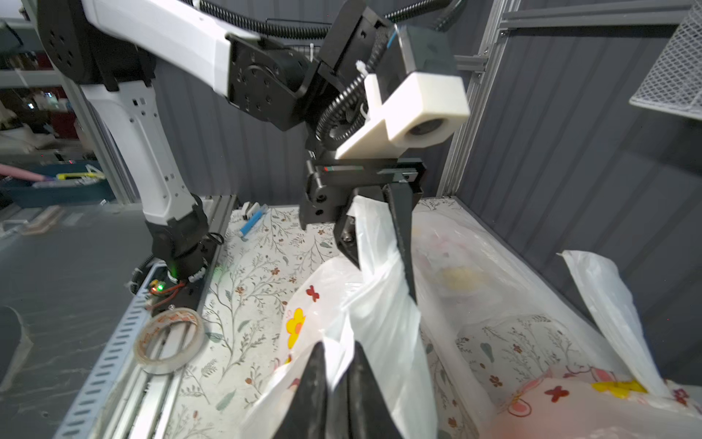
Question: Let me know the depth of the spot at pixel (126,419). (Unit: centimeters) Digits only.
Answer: 31.6

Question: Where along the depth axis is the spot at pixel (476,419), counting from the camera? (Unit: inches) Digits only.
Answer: 13.0

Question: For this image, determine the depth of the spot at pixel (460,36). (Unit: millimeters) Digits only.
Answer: 659

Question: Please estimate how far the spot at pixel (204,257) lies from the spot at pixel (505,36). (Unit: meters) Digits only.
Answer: 0.905

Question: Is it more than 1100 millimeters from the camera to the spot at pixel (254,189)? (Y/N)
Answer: N.

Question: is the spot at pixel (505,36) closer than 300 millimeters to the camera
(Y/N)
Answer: N.

